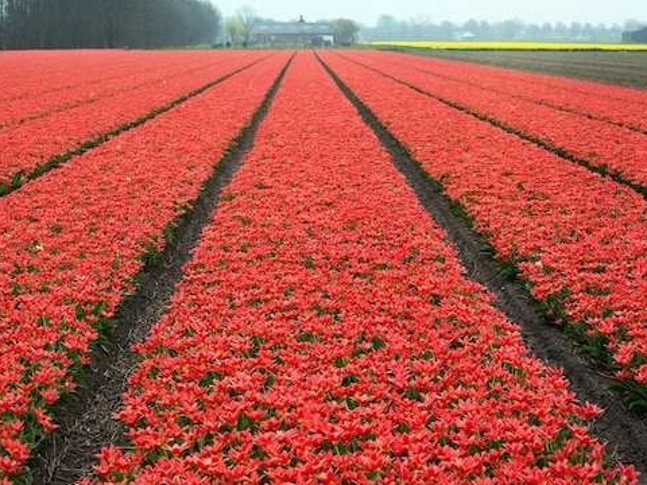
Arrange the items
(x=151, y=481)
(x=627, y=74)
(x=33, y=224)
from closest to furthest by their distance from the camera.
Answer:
1. (x=151, y=481)
2. (x=33, y=224)
3. (x=627, y=74)

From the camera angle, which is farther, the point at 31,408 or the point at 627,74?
the point at 627,74

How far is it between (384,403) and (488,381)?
103 centimetres

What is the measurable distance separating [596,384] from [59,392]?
16.0ft

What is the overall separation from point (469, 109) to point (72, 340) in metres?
20.6

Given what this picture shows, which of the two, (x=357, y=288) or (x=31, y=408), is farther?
(x=357, y=288)

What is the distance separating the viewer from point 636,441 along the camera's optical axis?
5.19 metres

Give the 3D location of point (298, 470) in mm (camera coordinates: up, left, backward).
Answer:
(-1469, 163, -3972)

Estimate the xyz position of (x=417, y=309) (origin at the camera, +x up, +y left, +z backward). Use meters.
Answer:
(-0.71, -0.99, -6.61)

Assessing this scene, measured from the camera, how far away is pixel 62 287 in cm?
683

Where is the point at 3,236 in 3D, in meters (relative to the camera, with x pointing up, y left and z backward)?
(0.09, 4.57, -8.48)

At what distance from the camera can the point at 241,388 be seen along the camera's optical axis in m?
5.00

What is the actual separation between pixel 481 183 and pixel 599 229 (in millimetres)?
2950

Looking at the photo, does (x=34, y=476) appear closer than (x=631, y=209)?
Yes

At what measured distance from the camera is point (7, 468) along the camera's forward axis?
3996 mm

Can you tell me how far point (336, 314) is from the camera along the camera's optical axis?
6637 mm

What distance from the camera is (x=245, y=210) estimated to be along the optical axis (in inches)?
403

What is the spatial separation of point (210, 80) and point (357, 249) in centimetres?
3093

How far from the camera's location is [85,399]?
5.47m

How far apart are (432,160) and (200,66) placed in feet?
134

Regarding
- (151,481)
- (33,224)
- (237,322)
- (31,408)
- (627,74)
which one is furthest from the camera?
(627,74)

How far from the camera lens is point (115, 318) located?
6.95 metres

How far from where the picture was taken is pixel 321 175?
1255cm
